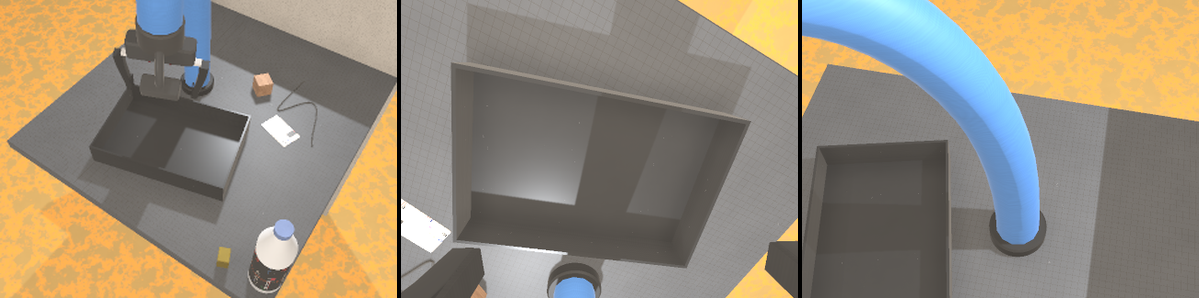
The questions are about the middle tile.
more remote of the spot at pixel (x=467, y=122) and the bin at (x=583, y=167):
bin at (x=583, y=167)
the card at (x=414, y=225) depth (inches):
14
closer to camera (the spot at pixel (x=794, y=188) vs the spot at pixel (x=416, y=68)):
spot at pixel (x=416, y=68)
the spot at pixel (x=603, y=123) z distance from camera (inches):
13
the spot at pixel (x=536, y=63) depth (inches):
12
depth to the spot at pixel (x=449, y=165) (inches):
13
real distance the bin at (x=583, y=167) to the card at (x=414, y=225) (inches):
10
